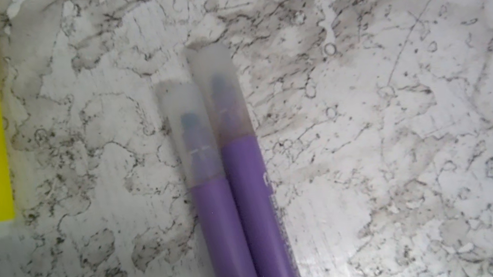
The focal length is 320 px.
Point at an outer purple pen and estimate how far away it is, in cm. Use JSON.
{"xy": [210, 60], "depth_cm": 13.4}
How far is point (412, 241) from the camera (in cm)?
13.5
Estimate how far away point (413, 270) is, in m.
0.134
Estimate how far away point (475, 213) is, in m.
0.139
